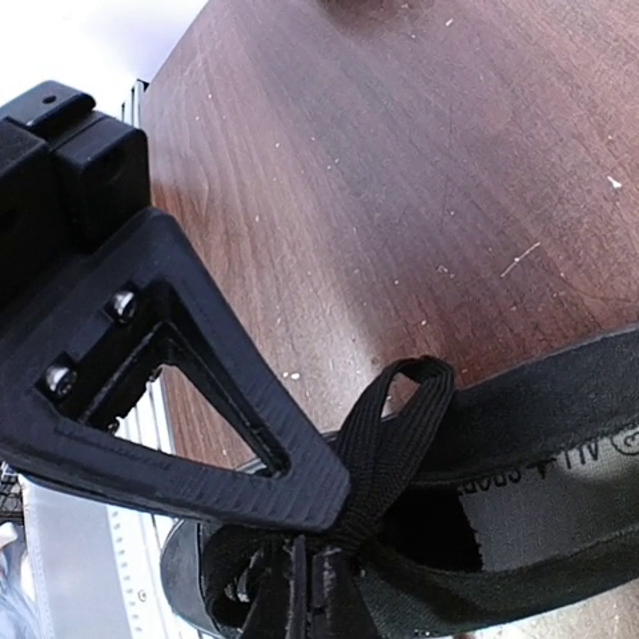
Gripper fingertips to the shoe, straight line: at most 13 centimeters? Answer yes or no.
yes
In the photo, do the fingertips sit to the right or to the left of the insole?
left
